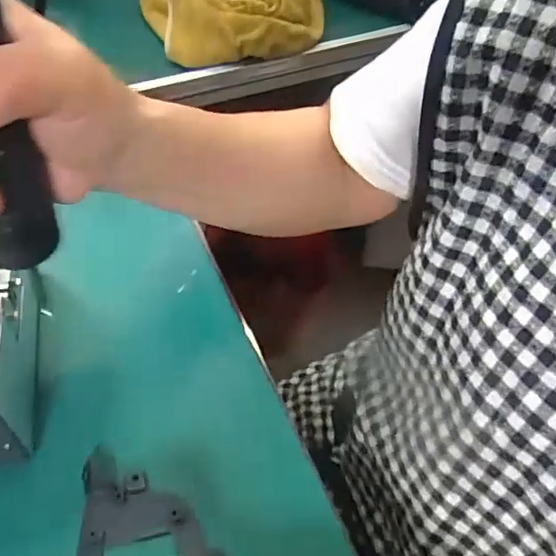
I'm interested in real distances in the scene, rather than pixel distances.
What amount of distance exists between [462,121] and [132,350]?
0.729ft

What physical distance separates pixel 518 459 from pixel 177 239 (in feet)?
0.701

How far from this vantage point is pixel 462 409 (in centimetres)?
28.9

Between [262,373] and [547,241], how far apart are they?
6.69 inches

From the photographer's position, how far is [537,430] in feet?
0.856

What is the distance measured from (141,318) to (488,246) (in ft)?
0.653

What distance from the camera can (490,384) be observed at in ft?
0.891

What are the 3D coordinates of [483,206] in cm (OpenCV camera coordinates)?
(9.2, -3.5, 26.9)

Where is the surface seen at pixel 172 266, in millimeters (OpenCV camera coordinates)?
(-72, -8, 348)

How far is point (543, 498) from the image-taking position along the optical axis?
0.271m

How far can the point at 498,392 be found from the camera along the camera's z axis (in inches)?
10.63

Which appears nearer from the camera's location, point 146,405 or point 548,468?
point 548,468

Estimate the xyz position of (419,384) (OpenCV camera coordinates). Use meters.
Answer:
(0.076, 0.058, 0.335)

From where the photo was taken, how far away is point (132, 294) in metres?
0.339

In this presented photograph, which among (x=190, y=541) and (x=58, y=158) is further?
(x=190, y=541)

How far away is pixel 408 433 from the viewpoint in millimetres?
336

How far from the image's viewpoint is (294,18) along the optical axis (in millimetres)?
495

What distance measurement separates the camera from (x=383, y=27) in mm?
549

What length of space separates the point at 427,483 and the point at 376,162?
17.4cm

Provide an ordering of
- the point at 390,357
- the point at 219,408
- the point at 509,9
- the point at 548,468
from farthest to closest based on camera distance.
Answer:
the point at 390,357
the point at 219,408
the point at 548,468
the point at 509,9

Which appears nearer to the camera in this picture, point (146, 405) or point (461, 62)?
point (461, 62)

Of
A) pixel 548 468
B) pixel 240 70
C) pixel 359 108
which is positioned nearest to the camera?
pixel 548 468

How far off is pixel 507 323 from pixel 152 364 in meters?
0.194
